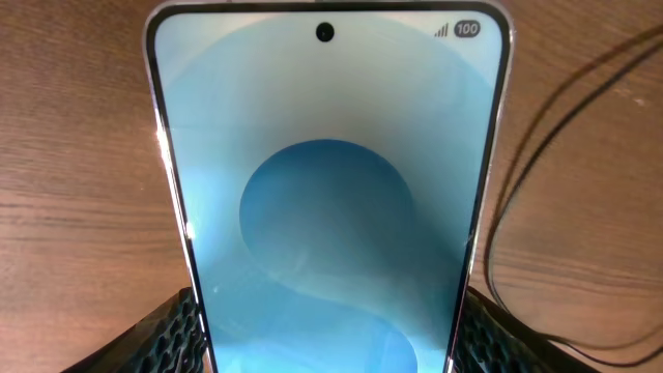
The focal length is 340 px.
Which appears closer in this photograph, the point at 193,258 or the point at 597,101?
the point at 193,258

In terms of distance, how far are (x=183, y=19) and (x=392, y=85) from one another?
0.043 metres

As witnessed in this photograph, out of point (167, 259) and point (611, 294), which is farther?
point (611, 294)

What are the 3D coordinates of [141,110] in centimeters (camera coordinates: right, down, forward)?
(-10.1, -4.0, 17.6)

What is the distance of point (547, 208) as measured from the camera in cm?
26.4

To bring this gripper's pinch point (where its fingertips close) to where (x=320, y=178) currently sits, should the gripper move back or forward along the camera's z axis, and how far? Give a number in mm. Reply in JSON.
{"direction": "back", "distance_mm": 18}

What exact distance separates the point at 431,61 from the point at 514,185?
0.215 metres

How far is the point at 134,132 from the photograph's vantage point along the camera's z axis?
0.179 meters

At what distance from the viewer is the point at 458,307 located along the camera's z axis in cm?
9.0

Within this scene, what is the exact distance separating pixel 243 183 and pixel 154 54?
3.2 cm

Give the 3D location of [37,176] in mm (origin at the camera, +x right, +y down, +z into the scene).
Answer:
(-157, -5, 177)

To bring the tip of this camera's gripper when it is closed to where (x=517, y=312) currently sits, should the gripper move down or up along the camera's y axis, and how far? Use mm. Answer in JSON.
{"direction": "down", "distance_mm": 81}

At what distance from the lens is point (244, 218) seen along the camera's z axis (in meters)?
0.081

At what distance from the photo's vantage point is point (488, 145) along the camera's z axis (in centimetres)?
7.4

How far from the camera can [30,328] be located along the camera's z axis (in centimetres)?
21.0

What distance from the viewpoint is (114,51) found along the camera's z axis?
16.3cm

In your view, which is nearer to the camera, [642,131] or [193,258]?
[193,258]

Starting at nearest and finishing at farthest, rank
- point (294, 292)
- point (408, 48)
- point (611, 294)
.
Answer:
point (408, 48) < point (294, 292) < point (611, 294)

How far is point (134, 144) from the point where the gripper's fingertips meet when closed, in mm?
148

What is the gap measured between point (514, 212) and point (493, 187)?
33 mm

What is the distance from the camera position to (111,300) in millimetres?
215

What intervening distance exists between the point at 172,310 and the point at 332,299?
3.9 cm

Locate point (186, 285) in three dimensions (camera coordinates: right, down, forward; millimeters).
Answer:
(-96, 65, 222)

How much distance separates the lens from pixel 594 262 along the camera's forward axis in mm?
301

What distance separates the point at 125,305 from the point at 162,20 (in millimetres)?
214

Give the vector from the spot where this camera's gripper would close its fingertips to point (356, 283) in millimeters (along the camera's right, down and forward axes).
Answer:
(7, -9, -8)

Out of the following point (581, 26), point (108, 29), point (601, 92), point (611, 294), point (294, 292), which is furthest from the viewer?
point (611, 294)
